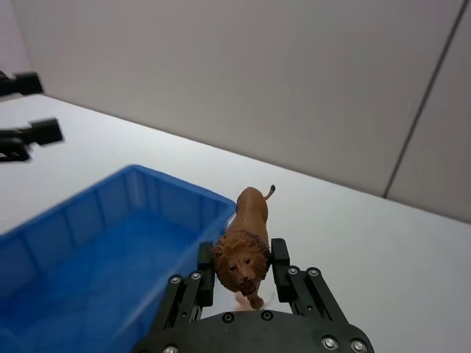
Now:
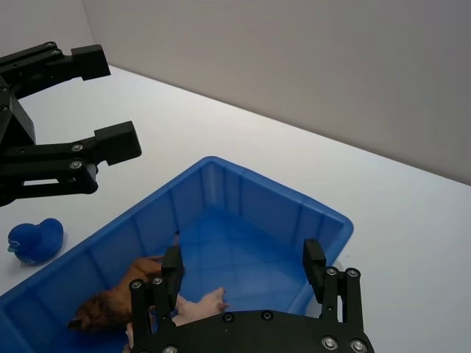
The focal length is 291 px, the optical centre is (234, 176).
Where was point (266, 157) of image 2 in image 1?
[186, 170]
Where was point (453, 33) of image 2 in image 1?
[310, 74]
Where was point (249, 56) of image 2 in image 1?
[172, 90]
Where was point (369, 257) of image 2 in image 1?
hidden
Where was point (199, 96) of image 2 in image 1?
[132, 124]
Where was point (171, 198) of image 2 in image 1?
[97, 199]
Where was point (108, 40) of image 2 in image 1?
[44, 74]
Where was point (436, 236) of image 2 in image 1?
[311, 220]
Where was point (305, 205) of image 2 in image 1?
[204, 195]
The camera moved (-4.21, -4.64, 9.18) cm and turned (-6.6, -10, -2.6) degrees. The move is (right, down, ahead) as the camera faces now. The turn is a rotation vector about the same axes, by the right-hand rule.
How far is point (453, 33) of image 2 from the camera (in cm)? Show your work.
In image 1: (310, 74)
Lens distortion: small
Corrected for the turn = (310, 74) rotated by (6.6, 10, 2.6) degrees = (379, 31)
Shift in x = 379 - 453 = -74 px
Pixels from centre = 379 - 234 = 145 px
Depth = (focal length * move right - pixels from centre * move ahead) / shift = (291 * (-4.21) - 145 * 9.18) / (-74) = (-1225.11 - 1331.1) / (-74) = -2556.21 / (-74) = 34.5 cm
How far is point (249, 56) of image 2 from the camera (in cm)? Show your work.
In image 1: (172, 90)
Lens distortion: small
Corrected for the turn = (172, 90) rotated by (6.6, 10, 2.6) degrees = (227, 53)
Shift in x = 227 - 249 = -22 px
Pixels from centre = 227 - 234 = -7 px
Depth = (focal length * move right - pixels from centre * move ahead) / shift = (291 * (-4.21) - (-7) * 9.18) / (-22) = (-1225.11 - (-64.26)) / (-22) = -1160.85 / (-22) = 52.8 cm
